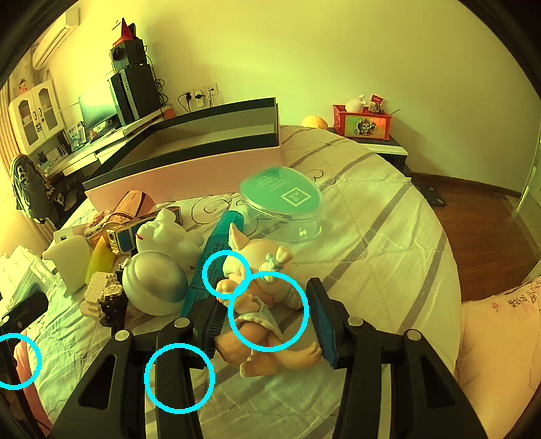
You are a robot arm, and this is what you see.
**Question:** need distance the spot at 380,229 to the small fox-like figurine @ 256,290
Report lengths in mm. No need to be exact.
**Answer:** 114 mm

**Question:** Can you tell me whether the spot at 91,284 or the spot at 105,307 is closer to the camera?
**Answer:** the spot at 105,307

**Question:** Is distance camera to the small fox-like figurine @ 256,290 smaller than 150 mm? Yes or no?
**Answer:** yes

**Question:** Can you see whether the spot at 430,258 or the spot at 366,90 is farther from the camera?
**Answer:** the spot at 366,90

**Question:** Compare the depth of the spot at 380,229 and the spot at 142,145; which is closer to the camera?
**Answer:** the spot at 380,229

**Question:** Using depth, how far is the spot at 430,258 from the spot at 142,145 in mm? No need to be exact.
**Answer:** 481 mm

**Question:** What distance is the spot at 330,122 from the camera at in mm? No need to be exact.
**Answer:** 1197 mm

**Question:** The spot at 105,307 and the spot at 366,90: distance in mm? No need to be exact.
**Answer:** 1496 mm

